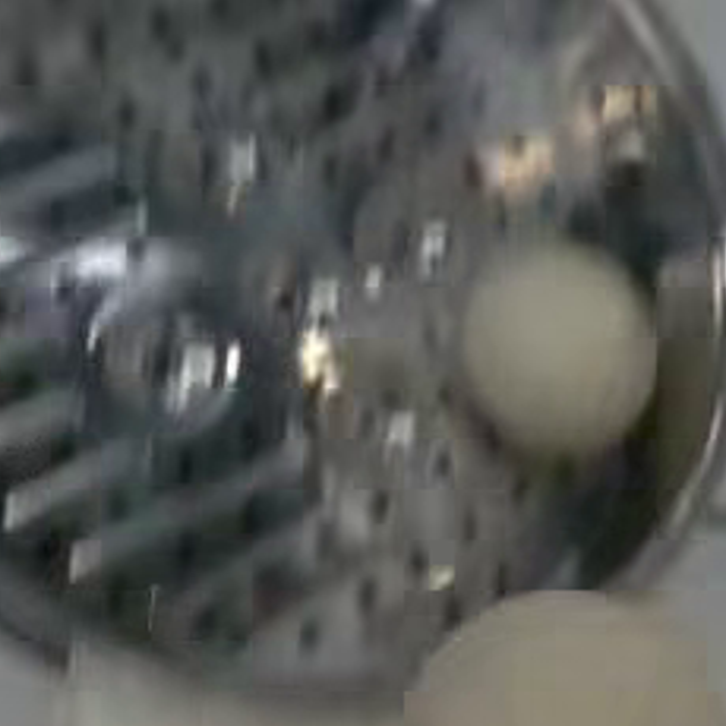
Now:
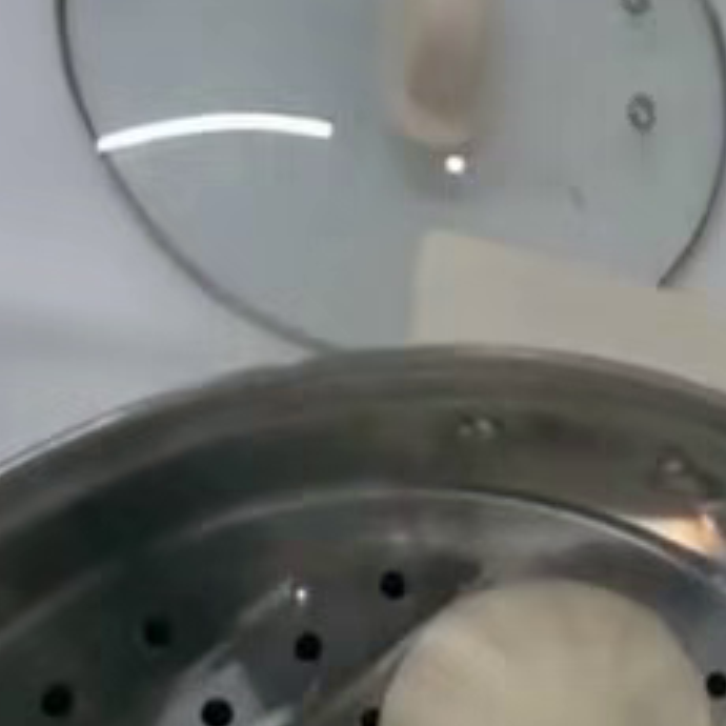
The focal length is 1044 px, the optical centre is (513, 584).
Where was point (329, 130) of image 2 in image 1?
out of view
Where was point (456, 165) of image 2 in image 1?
out of view
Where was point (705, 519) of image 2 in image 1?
out of view
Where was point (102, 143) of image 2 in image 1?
out of view
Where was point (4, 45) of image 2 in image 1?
out of view
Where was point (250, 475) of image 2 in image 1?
out of view
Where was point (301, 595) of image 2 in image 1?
out of view
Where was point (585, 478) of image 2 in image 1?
out of view
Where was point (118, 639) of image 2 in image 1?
out of view
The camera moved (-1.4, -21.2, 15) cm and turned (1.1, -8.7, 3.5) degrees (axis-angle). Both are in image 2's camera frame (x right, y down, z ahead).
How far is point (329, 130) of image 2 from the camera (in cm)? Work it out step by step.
Same point in image 1: out of view, so can't triangulate
Estimated depth ≈ 42.4 cm
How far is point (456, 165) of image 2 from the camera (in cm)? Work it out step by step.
Same point in image 1: out of view, so can't triangulate
Estimated depth ≈ 43.6 cm
